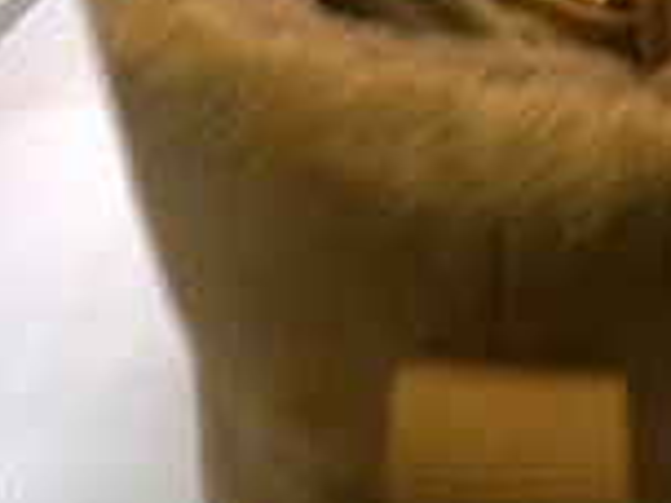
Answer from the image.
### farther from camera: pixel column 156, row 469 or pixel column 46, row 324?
Pixel column 46, row 324

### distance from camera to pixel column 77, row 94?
352 millimetres

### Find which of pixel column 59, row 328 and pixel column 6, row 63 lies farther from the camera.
Pixel column 6, row 63

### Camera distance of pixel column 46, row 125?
335 millimetres

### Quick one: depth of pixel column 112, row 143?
325 millimetres

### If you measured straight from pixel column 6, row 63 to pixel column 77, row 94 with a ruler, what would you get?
42 millimetres

